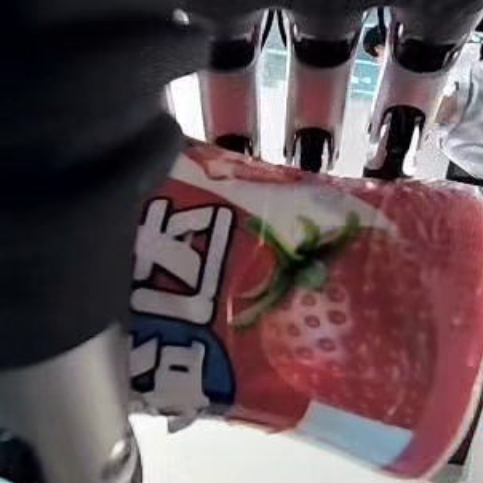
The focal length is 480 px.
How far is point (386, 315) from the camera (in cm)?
9.5
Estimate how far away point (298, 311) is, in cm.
9.6
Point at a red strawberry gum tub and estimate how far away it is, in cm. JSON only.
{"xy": [315, 306], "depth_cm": 9.6}
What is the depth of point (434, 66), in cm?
12.4
